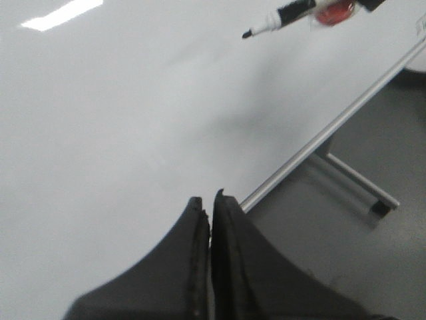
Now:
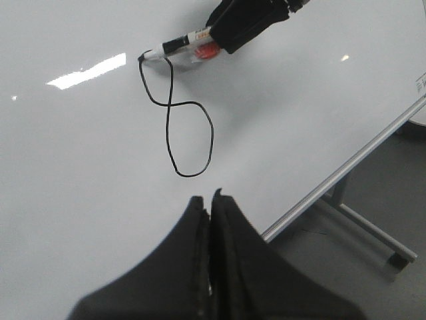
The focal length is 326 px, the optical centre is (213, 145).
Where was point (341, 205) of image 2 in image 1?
[328, 154]
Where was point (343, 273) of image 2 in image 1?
[327, 220]
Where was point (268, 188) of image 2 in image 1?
[259, 146]
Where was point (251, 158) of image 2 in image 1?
[241, 114]
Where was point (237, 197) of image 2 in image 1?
[226, 156]
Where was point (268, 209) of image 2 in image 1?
[259, 168]
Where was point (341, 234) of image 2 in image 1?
[327, 183]
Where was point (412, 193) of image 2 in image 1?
[398, 143]
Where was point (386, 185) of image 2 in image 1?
[373, 134]
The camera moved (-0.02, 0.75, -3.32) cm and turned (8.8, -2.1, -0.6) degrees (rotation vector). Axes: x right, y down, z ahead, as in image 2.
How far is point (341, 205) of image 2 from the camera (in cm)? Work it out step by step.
In image 1: (328, 154)
Lens distortion: small
Corrected for the turn = (328, 154) rotated by (-8.8, 2.1, 0.6) degrees = (343, 207)
Parallax in x = 343 - 341 = 2 px, too small to triangulate
Depth by eye ≈ 133.2 cm
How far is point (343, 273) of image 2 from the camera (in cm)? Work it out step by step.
In image 1: (327, 220)
Lens distortion: small
Corrected for the turn = (327, 220) rotated by (-8.8, 2.1, 0.6) degrees = (346, 278)
Parallax in y = 278 - 273 = 5 px, too small to triangulate
Depth by eye ≈ 119.7 cm
